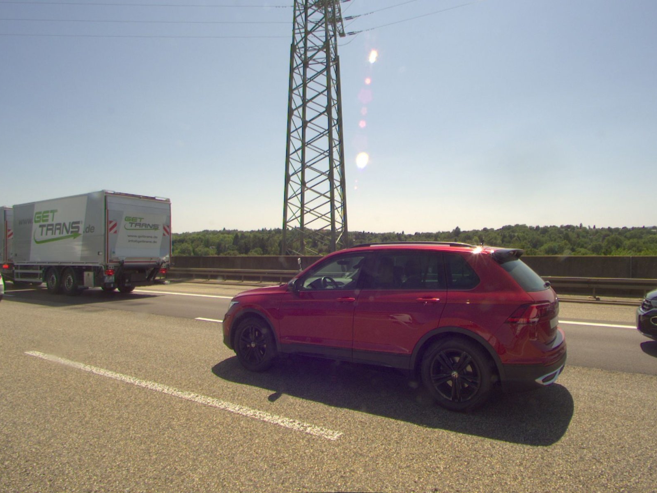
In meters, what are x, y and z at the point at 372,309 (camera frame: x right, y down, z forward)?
(0.48, 0.65, 4.32)

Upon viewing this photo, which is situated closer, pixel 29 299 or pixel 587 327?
pixel 587 327

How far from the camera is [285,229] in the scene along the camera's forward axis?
158ft

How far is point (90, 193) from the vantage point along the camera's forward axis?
1453 cm

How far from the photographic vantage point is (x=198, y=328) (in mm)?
8538

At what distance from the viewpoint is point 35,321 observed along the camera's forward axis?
9479 millimetres

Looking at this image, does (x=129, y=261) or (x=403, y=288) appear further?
(x=129, y=261)

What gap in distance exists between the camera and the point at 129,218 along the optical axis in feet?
48.9

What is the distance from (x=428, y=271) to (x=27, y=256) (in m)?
19.2

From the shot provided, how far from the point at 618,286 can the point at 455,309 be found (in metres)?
11.3

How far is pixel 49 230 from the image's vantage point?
16.4m

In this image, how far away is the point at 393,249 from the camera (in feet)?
14.7

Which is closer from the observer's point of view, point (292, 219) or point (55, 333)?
point (55, 333)

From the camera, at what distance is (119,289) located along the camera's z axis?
18.4 meters

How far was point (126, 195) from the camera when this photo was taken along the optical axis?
14.8 m

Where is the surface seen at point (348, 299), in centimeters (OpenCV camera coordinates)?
(23, 58, 454)

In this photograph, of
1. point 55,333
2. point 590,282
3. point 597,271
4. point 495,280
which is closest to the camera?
point 495,280

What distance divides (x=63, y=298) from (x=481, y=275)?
50.6ft

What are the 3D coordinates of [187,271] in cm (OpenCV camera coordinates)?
(-820, 142, 2377)

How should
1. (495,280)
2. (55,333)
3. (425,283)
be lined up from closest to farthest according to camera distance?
(495,280)
(425,283)
(55,333)

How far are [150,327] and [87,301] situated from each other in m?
6.32

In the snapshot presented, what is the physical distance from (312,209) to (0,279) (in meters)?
35.3

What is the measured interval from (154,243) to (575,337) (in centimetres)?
1404
